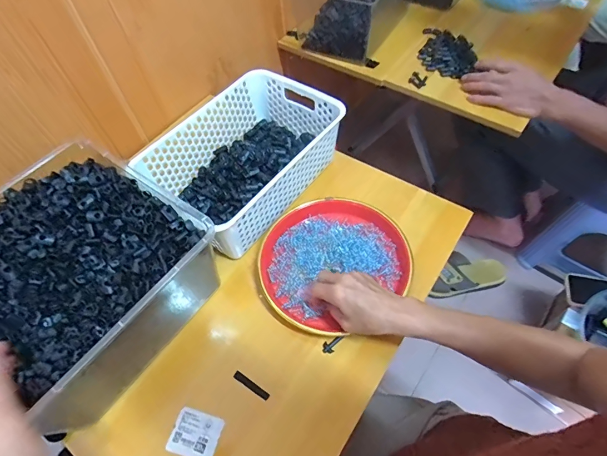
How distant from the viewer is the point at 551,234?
3.283 feet

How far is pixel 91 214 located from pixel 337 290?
13.06 inches

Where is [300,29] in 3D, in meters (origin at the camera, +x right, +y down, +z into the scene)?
(-0.008, -0.503, 0.928)

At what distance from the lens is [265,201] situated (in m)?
0.535

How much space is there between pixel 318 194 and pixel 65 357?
469 millimetres

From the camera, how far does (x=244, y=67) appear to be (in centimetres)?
86.9

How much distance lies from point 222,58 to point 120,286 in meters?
0.586

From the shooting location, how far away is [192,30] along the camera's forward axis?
0.728 meters

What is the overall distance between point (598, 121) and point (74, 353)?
2.828 feet

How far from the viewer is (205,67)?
2.622ft

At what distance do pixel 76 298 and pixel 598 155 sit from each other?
93.6cm

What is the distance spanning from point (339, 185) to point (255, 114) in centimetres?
21.3

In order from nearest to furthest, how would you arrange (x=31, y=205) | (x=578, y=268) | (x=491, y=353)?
(x=491, y=353) → (x=31, y=205) → (x=578, y=268)

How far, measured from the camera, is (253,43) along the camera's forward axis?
2.815 feet

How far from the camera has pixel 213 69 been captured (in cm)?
81.3

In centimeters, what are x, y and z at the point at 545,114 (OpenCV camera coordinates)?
(46.4, -21.7, 70.4)

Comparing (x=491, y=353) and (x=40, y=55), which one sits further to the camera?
(x=40, y=55)

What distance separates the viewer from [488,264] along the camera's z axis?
1054 millimetres

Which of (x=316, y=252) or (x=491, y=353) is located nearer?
(x=491, y=353)

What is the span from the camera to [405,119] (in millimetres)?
1082

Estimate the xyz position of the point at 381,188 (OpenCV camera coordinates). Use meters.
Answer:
(0.142, -0.072, 0.668)

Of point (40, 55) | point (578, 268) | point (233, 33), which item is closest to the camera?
point (40, 55)

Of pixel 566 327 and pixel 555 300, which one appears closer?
pixel 566 327
